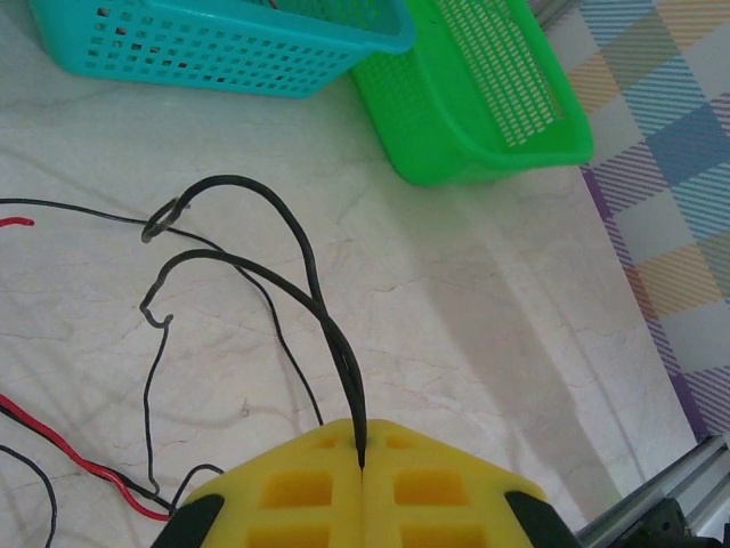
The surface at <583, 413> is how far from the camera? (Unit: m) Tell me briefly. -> In camera coordinates, the surface at <583, 413> has a depth of 0.462 metres.
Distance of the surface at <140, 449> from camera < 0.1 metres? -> No
